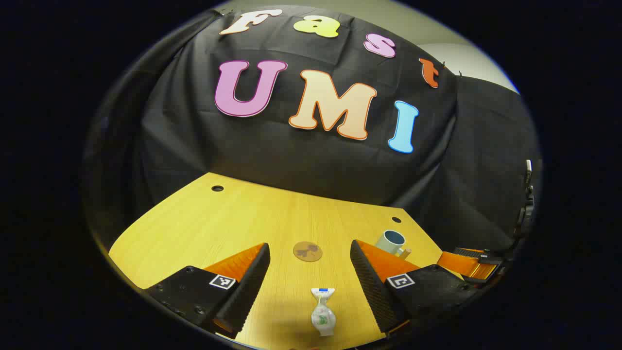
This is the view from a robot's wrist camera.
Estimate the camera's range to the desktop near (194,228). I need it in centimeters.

About 26.4 cm.

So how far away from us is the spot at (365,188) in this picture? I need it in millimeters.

About 680 mm.

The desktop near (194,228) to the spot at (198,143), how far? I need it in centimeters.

Just about 45.4 cm.

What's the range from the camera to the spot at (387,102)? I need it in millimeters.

Roughly 526 mm from the viewpoint.

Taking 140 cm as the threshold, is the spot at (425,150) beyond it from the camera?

No

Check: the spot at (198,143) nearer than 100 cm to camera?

Yes

